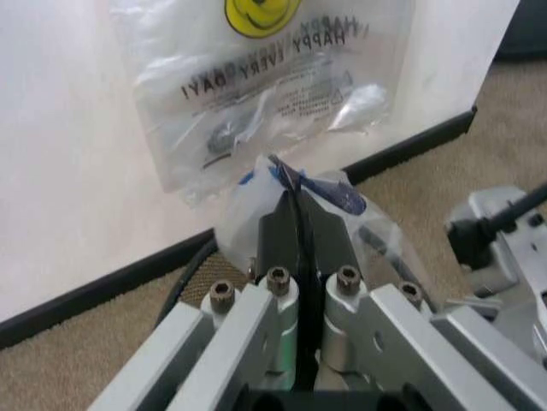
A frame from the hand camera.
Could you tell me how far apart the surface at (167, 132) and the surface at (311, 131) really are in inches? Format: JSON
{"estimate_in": 8.0}
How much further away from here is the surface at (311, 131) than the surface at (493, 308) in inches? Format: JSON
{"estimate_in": 10.2}
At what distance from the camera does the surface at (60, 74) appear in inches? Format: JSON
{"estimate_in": 11.8}
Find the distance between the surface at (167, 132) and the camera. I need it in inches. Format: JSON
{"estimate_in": 12.3}
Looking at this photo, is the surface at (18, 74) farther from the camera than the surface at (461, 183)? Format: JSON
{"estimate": false}
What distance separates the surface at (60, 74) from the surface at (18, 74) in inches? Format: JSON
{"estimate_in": 1.4}
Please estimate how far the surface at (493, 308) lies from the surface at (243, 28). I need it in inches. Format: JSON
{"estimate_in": 11.0}
